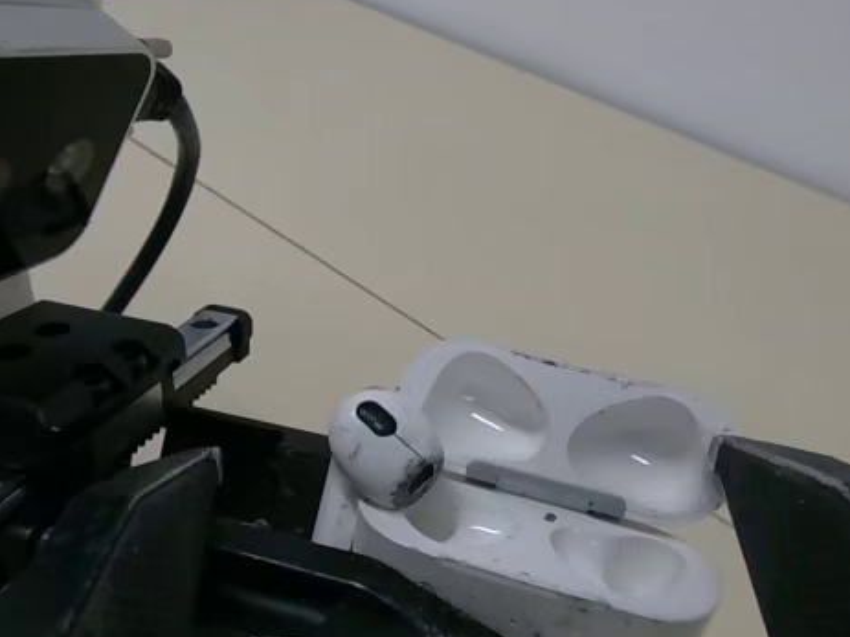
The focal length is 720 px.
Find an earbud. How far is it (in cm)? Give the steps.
Location: (384, 443)
Endpoints: (351, 397), (420, 496)
Apparent size = √((420 − 351)² + (496 − 397)²) = 121 px
Actual size ≈ 1.7 cm
Depth = focal length × actual size / apparent size = 720 × 1.7 / 121 = 10.1 cm
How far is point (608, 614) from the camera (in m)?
0.093
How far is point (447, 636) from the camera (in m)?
0.093
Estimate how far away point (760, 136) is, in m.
0.570
